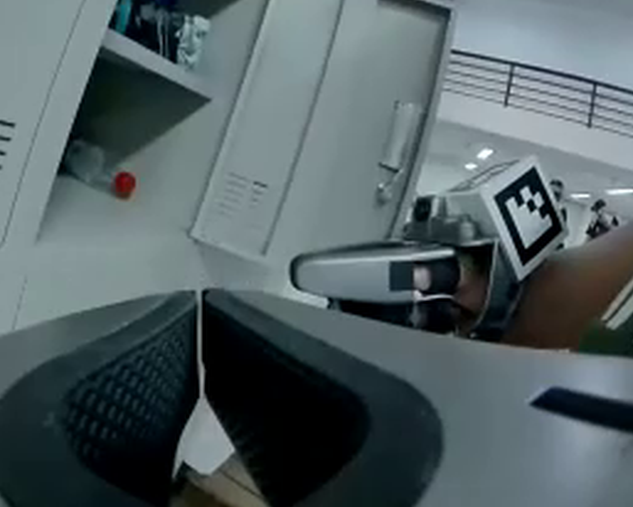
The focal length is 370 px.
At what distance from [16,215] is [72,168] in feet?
1.109

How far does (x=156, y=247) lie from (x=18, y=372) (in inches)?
15.44

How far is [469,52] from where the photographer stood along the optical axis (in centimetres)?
597.5

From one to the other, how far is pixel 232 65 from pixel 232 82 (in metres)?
0.027

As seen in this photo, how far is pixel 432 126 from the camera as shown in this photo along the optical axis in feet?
1.612

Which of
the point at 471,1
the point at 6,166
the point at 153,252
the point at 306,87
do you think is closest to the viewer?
the point at 6,166

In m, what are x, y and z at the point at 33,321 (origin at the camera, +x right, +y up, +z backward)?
(-0.251, -0.082, -0.293)

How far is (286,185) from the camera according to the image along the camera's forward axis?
49.7cm

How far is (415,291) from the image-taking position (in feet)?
0.830

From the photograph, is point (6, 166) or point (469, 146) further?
point (469, 146)

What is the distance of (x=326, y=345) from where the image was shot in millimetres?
91

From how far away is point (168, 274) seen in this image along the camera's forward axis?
482 millimetres

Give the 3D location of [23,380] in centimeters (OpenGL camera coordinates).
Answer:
(-5.3, -3.0, -6.1)

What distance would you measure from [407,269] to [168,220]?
384mm

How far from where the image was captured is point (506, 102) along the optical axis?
619.1cm

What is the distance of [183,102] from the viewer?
494mm

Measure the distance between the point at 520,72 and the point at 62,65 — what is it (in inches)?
292.81

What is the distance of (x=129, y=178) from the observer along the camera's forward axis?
507 mm

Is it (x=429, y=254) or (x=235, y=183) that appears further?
(x=235, y=183)

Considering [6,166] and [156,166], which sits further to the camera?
[156,166]

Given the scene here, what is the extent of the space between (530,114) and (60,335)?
7.494 meters

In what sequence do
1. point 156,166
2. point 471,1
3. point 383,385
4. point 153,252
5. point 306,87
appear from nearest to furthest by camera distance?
point 383,385 < point 153,252 < point 306,87 < point 156,166 < point 471,1

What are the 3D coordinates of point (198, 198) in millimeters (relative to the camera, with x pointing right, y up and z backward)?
(-164, 73, -509)
